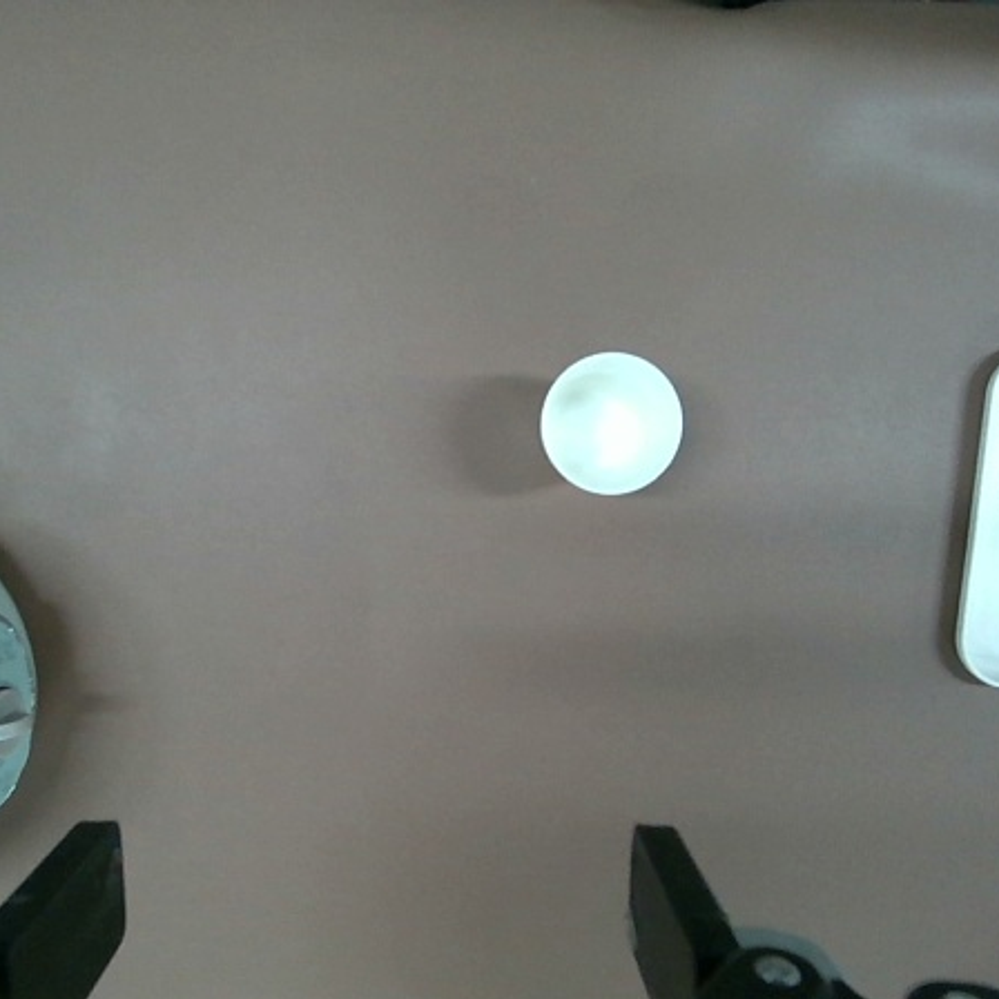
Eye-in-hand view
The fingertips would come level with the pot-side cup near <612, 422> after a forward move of 13 inches.
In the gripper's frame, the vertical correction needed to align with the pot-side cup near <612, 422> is 4 inches up.
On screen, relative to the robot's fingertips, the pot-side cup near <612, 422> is higher.
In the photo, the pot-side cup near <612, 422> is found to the right of the gripper.
